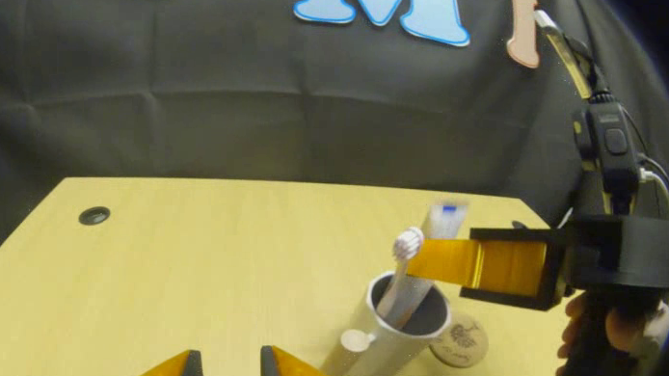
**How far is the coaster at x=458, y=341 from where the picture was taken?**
32.0 centimetres

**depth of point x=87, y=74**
47.9 centimetres

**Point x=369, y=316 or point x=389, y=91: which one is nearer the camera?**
Point x=369, y=316

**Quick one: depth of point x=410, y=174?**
74.3 centimetres

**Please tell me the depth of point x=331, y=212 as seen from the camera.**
54.1 centimetres

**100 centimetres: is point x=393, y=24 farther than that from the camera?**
No

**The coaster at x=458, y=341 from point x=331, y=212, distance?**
32.4 centimetres

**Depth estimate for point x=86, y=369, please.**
16.0 centimetres

